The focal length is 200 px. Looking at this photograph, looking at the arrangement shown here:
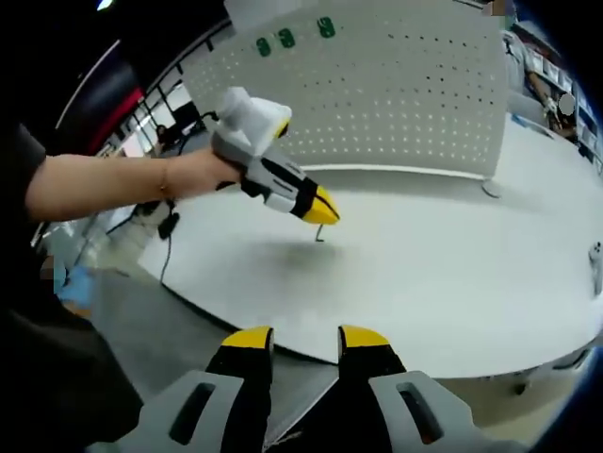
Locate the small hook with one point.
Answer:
(319, 228)

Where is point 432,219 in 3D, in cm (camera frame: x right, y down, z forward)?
(21.3, -2.4, 28.4)

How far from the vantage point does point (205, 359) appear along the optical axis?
0.241 metres

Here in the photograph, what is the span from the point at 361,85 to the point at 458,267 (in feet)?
1.106

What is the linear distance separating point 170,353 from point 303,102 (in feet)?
1.808

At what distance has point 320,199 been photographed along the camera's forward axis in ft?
0.831

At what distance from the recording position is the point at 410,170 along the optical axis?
1.223 feet

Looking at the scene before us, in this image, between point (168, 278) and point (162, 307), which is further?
point (168, 278)

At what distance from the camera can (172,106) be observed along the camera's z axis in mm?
3390

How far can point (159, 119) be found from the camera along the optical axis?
11.828ft

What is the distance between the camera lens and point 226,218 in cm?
45.2

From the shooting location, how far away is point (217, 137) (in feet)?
0.576

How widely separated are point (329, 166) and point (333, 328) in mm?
358

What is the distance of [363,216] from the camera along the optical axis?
33.3 centimetres

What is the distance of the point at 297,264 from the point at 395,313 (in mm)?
163

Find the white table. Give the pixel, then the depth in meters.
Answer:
(443, 274), 0.223 meters

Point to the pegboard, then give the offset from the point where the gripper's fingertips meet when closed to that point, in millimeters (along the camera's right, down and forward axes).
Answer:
[396,85], offset (146, -312, 120)

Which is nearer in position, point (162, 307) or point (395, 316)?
point (395, 316)

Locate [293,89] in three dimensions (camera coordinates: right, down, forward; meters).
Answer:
(-0.023, -0.287, 0.321)

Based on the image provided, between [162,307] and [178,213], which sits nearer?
[162,307]
